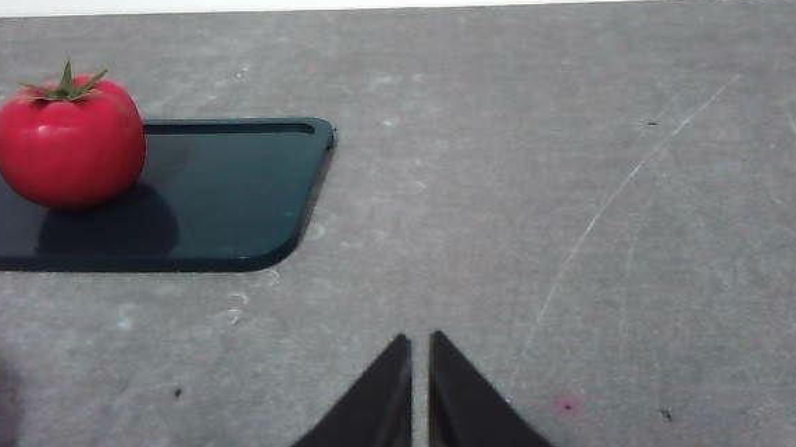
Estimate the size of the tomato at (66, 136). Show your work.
Real span ≈ 7.2 cm
Edge pixels: (42, 85), (98, 203)
Apparent span = sqrt((98 - 42)^2 + (203 - 85)^2) = 131 px
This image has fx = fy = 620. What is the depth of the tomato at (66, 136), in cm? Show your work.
Distance from the camera = focal length * real span / apparent span = 620 * 7.2 / 131 = 34.1 cm
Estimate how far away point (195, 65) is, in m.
0.57
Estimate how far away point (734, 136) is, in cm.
42.1
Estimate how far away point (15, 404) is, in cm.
25.8
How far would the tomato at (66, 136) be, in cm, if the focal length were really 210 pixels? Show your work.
Distance from the camera = focal length * real span / apparent span = 210 * 7.2 / 131 = 11.5 cm
